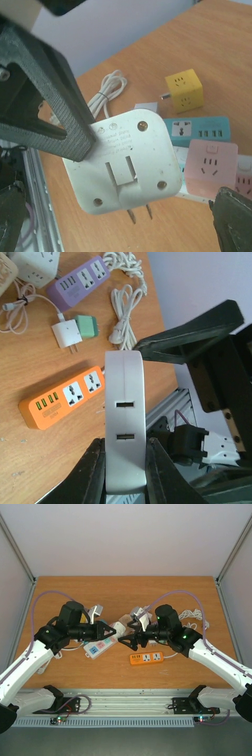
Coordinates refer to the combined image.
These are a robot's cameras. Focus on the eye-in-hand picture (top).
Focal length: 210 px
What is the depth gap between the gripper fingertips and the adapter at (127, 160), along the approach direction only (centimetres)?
About 2.7 centimetres
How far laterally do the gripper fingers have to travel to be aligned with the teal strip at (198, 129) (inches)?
5.4 inches to the right
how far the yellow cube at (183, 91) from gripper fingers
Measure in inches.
About 13.0 inches
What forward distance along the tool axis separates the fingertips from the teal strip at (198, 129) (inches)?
About 9.9 inches
